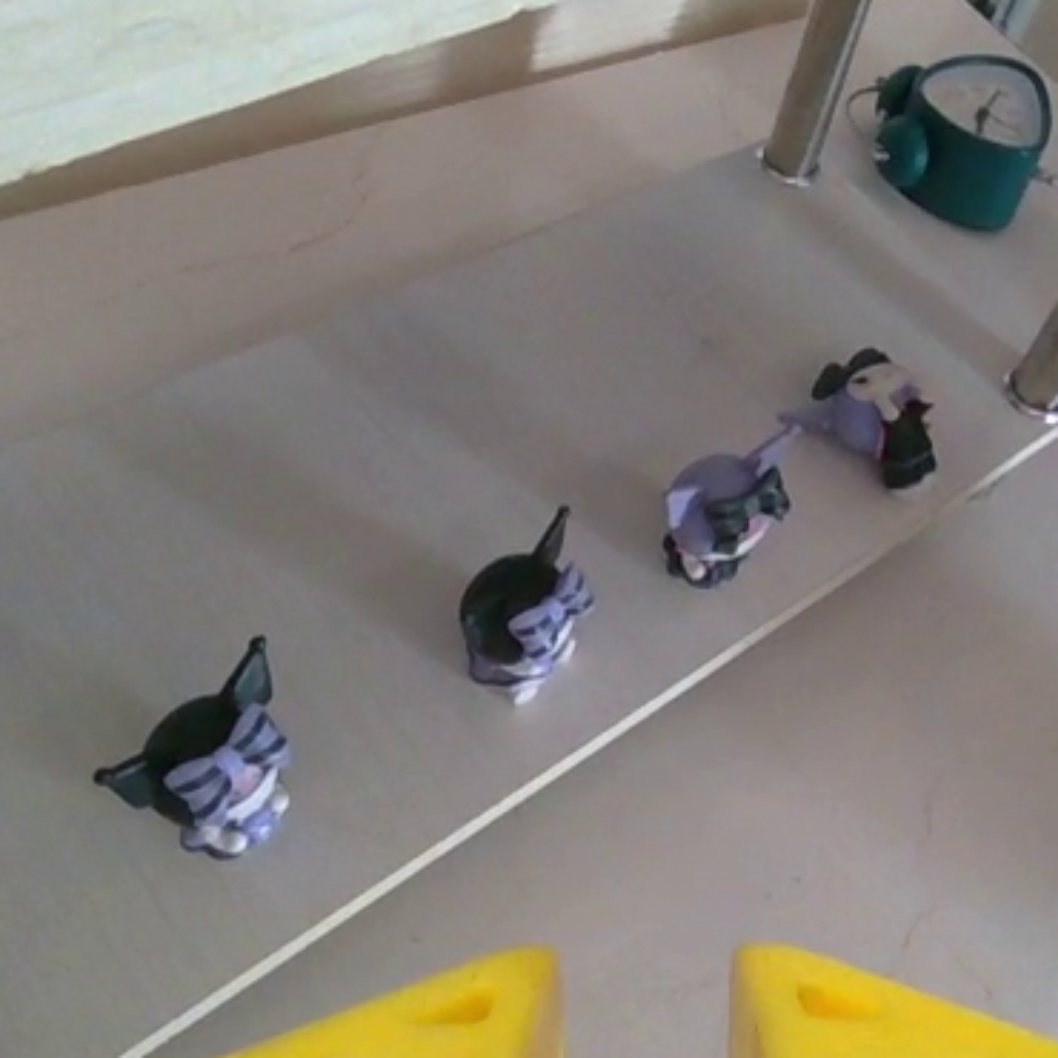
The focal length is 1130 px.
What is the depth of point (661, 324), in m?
0.47
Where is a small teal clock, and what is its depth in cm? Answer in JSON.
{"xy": [965, 121], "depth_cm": 60.9}
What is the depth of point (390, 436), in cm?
41.3
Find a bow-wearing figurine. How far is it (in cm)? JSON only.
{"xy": [210, 764], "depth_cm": 28.3}
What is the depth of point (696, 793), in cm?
43.3
